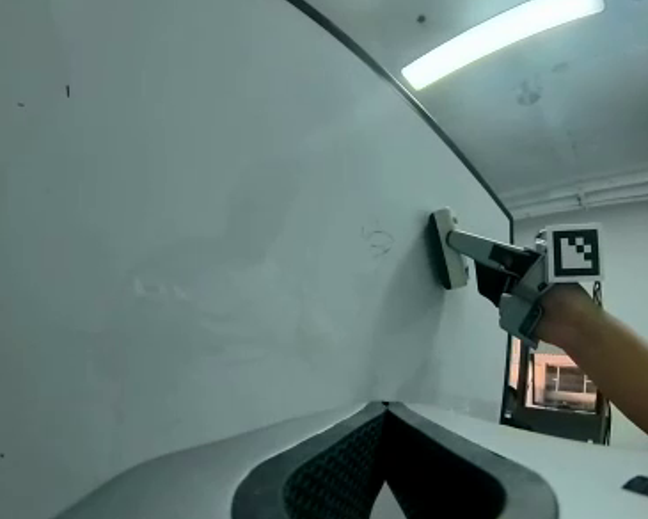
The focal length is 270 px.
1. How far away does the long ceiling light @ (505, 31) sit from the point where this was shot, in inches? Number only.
36.6
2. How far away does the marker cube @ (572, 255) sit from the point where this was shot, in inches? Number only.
8.4
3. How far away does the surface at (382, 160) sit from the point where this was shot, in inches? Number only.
13.2
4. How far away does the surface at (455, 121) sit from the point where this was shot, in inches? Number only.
78.5
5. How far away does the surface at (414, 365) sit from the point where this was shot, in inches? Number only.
12.5
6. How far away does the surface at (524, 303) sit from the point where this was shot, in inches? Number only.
10.4
